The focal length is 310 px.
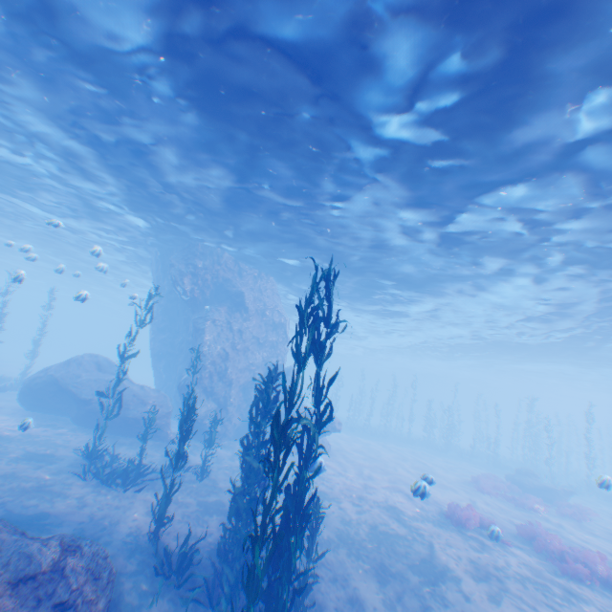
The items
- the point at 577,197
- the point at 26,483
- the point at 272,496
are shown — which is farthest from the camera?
the point at 577,197

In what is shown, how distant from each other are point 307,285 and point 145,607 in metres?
21.6

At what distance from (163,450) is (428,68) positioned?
18900mm

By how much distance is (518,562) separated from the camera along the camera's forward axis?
37.0 feet

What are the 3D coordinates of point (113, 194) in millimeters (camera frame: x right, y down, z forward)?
(-10764, -6223, 17094)

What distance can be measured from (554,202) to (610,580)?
1360cm

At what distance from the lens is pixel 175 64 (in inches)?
342

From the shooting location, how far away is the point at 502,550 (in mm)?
12055

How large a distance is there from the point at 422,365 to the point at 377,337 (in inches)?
1086

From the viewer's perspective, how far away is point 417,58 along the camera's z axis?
731 centimetres

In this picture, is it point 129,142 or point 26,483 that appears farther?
point 129,142

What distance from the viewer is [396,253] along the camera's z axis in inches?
682

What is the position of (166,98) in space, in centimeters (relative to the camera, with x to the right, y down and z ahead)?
(-449, -672, 988)

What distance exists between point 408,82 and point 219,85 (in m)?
5.40

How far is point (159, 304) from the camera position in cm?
2503

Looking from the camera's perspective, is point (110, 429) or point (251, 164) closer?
point (251, 164)

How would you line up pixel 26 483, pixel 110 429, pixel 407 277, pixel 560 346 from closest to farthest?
pixel 26 483, pixel 110 429, pixel 407 277, pixel 560 346

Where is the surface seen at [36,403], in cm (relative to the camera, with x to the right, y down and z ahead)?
(-1583, 571, 1800)

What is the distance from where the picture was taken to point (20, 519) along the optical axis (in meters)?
8.02

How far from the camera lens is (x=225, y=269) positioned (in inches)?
883

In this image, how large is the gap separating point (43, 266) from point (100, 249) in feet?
116

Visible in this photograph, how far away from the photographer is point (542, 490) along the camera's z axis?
22.4m

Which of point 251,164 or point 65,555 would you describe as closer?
point 65,555
